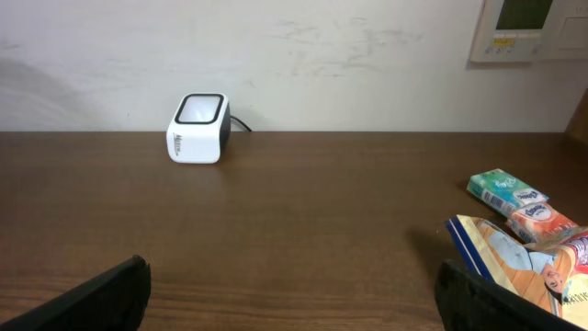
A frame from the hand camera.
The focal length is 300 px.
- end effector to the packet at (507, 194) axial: 25.8 cm
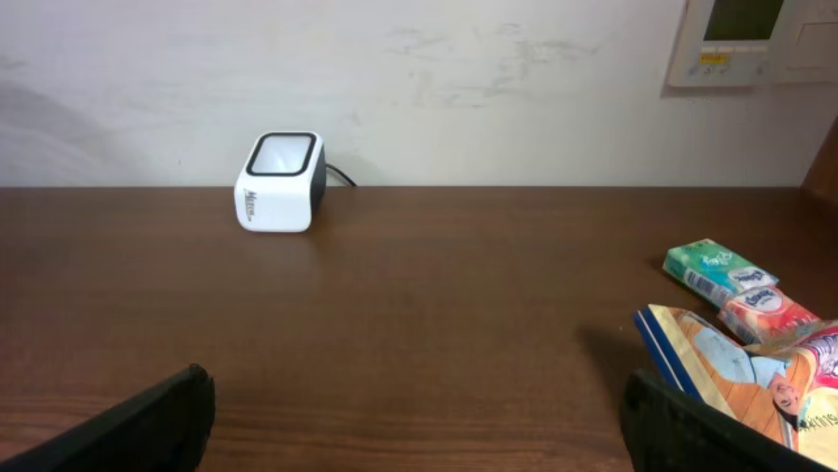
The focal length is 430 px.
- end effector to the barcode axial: 26.8 cm
